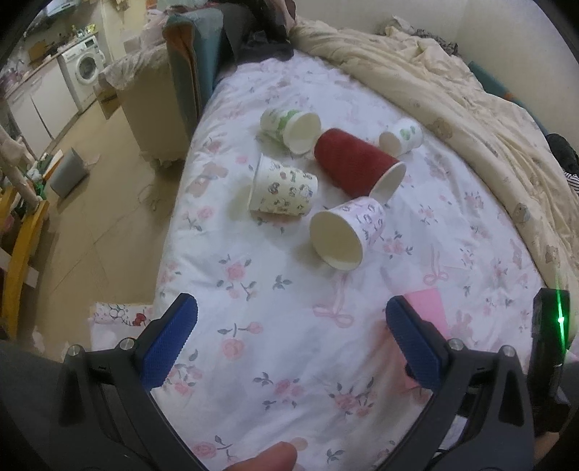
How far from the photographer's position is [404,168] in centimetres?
26.1

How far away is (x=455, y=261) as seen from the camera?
0.914 feet

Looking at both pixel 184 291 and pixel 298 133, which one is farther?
pixel 298 133

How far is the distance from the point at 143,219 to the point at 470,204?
107.5 cm

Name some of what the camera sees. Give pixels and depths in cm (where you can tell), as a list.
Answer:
- cream duvet (471, 100)
- washing machine (85, 70)
- green-print cup (289, 124): 29.7 cm
- patterned cup (282, 190): 23.7 cm
- red cup (358, 165): 26.2 cm
- rose-print cup (346, 232): 21.0 cm

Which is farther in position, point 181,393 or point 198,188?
point 198,188

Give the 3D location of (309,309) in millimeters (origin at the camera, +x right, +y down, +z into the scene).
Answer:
(19, 81, 224)

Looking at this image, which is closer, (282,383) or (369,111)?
(282,383)

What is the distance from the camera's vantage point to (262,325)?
20.5 cm

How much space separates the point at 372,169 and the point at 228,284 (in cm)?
21.2

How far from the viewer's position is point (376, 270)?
261 mm

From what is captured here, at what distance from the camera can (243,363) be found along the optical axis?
0.179 m

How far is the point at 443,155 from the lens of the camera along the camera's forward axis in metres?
0.393

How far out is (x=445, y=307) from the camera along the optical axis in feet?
0.788

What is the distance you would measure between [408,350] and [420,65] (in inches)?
45.91

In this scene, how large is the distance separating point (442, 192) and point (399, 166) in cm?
18.4

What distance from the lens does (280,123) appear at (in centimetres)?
30.5

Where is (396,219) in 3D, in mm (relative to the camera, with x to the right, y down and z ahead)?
(155, -19, 303)
